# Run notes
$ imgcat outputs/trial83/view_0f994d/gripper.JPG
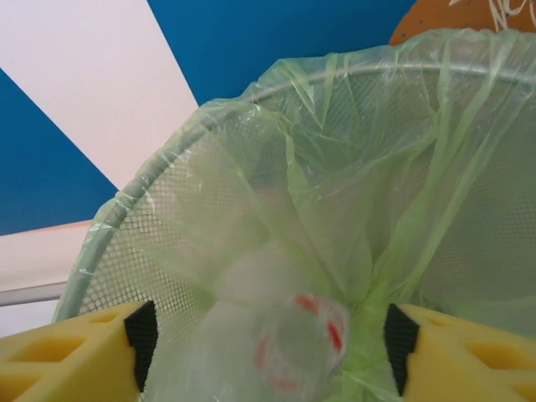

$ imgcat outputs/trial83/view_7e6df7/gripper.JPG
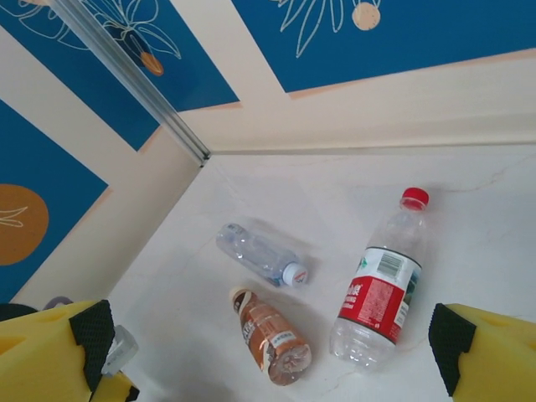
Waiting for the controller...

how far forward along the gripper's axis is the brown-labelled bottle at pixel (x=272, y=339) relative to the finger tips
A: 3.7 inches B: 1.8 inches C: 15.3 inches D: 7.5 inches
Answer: D
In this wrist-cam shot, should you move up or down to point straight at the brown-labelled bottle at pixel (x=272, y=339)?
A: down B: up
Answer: A
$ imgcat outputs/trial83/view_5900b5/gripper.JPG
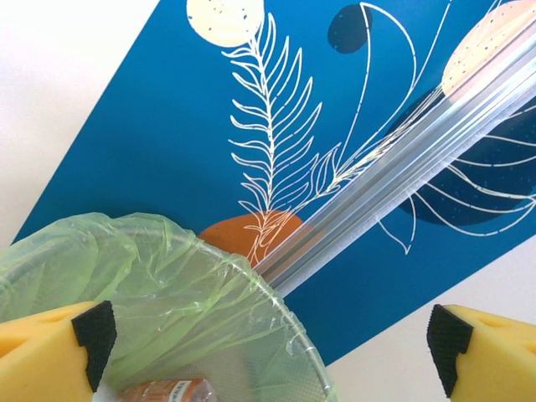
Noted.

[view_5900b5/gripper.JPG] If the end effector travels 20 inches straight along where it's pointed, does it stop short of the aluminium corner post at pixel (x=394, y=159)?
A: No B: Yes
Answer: A
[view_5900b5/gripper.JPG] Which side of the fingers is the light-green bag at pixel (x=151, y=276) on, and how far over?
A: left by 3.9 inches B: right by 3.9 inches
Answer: A
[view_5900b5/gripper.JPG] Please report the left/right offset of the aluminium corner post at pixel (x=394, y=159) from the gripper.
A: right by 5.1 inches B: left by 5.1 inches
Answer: A
